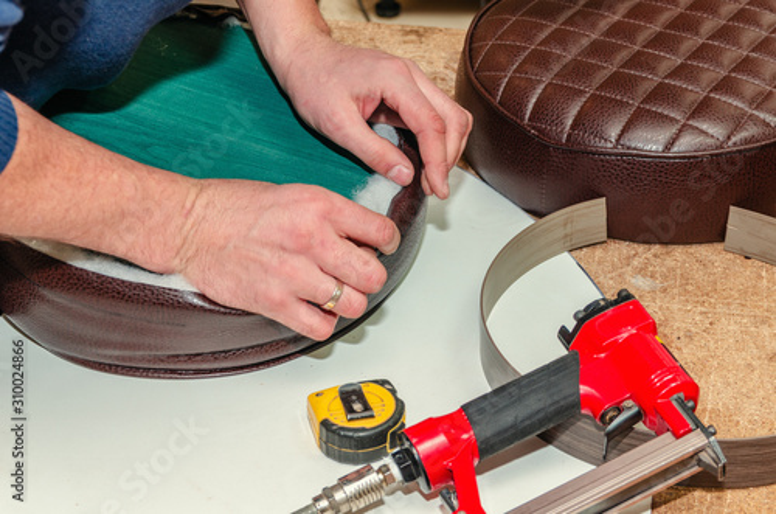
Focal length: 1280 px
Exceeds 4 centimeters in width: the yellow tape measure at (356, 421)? Yes
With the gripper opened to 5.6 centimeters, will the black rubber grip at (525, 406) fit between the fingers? Yes
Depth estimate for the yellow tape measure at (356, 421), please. 95.0 centimeters
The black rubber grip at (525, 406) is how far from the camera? 89.6 centimeters
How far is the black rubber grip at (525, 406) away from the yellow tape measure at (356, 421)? 13.3 centimeters
